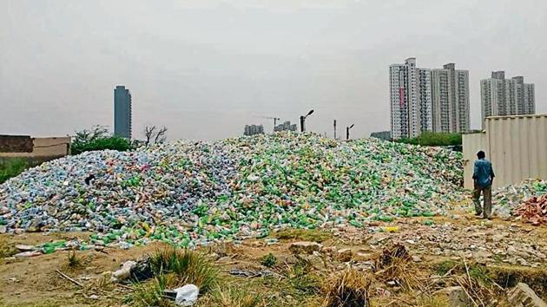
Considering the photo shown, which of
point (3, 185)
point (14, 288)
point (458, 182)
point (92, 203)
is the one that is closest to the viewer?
point (14, 288)

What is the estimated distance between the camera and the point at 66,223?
7.18 metres

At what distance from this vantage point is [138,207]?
25.2ft

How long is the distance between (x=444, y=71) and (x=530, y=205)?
743 inches

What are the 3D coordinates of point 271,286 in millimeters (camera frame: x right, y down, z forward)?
(-18, 1090, 4031)

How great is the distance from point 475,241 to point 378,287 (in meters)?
2.27

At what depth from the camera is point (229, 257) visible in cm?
519

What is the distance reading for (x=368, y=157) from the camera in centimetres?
1204

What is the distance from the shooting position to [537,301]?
3316 millimetres

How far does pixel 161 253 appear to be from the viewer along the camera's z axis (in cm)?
421

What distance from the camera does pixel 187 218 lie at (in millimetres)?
7562

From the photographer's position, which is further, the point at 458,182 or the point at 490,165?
the point at 458,182

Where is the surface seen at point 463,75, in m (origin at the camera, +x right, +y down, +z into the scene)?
(9.91, -4.06, 25.73)

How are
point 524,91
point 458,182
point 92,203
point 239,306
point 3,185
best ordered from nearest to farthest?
point 239,306, point 92,203, point 3,185, point 458,182, point 524,91

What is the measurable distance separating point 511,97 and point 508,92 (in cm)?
31

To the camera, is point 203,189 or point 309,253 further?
point 203,189

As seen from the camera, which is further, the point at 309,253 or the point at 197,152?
the point at 197,152

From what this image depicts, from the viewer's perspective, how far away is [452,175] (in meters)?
12.6

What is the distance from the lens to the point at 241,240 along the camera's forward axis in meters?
6.49

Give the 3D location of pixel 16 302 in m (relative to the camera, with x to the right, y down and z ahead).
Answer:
(-1.96, 1.14, 3.77)

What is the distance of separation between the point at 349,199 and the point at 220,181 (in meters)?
2.37

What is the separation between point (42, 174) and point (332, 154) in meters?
6.05

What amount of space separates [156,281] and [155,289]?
5.3 inches
